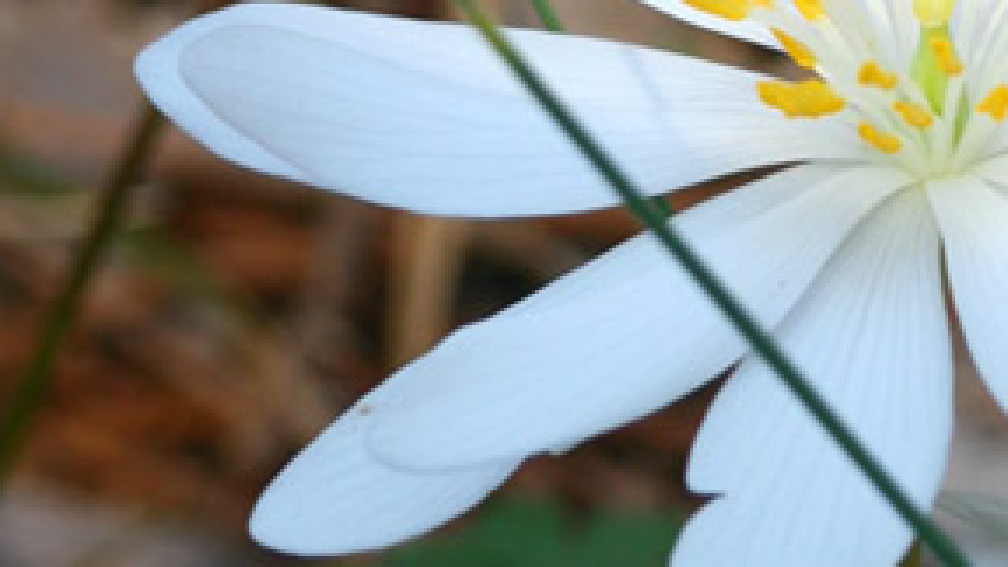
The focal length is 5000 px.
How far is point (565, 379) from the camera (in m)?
0.124
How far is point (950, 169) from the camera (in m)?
0.133
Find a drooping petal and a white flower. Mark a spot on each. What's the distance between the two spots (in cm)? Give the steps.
Drooping petal: at (453, 110), depth ≈ 13.1 cm
White flower: at (950, 110), depth ≈ 13.2 cm
Difference in the image plane ≈ 1.3 cm
Depth difference = 13.2 - 13.1 = 0.1 cm
Total distance = √(difference in the image plane² + depth difference²) = √(1.3² + 0.1²) = 1.3 cm
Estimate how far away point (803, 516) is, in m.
0.121
